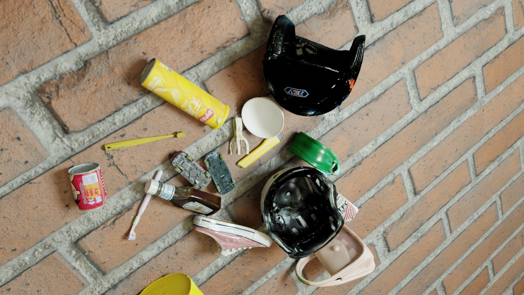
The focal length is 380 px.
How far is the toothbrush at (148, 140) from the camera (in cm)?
89.8
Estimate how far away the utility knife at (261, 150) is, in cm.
105.4
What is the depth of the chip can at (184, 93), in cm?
88.8
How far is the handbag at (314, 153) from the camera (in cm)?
107.6
